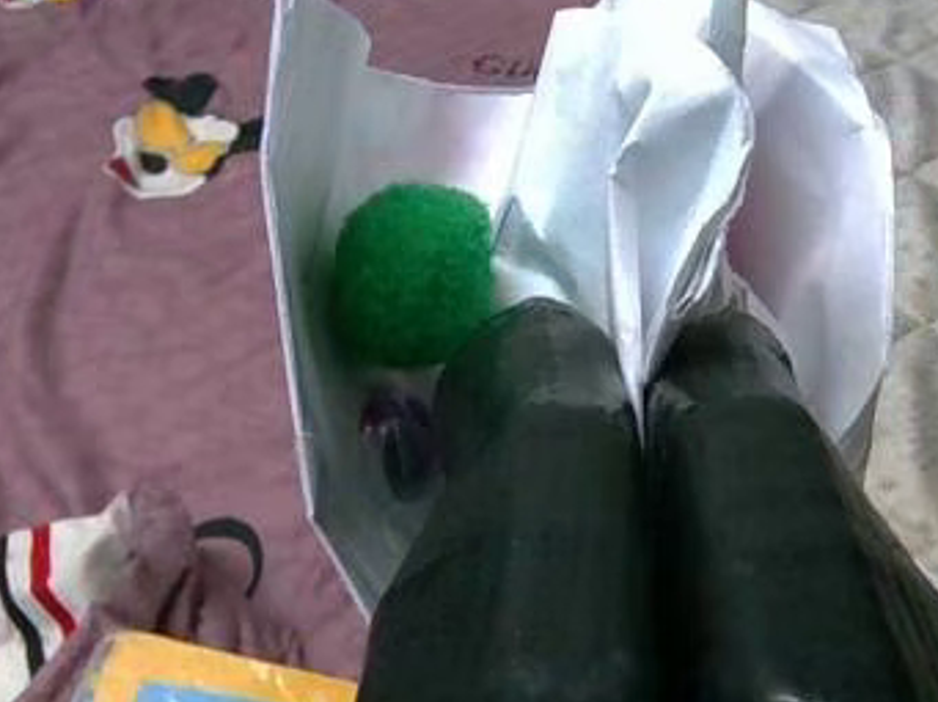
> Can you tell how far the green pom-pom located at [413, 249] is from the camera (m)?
I'd say 0.102 m.
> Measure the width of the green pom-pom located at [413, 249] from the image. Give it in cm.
Roughly 1.5 cm.
